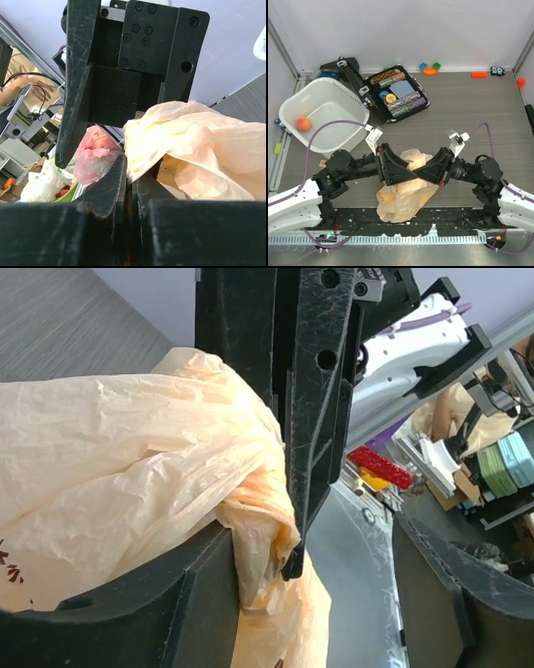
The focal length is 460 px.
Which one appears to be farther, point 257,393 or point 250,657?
point 257,393

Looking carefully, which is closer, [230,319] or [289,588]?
[289,588]

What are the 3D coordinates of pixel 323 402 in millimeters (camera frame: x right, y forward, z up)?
(21, 163, 24)

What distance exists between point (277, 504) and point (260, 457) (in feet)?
0.049

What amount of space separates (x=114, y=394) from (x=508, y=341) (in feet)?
2.339

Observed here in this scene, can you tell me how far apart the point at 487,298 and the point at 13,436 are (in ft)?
2.303

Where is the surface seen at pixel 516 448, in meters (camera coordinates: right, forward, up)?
(2.352, 4.013, 0.183)

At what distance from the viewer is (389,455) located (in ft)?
3.576

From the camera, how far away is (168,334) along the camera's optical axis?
2.413 feet

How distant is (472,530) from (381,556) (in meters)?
4.033

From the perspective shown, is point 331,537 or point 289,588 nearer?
point 289,588

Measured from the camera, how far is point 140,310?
0.719 meters

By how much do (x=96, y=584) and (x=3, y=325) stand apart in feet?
1.513

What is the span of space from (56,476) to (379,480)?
0.913m

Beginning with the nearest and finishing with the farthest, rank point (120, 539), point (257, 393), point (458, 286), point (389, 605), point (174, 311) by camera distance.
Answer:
point (120, 539) < point (257, 393) < point (458, 286) < point (174, 311) < point (389, 605)

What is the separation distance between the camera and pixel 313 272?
0.167m

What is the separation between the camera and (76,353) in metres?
0.548

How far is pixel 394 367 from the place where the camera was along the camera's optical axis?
1.366 ft

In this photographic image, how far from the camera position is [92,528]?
127 millimetres

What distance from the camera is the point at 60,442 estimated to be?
0.447 feet

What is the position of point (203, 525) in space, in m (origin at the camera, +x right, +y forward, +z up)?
(-0.017, 0.132, -0.016)

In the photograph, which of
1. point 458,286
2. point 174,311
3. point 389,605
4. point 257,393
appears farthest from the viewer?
point 389,605

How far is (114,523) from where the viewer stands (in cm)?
12.5
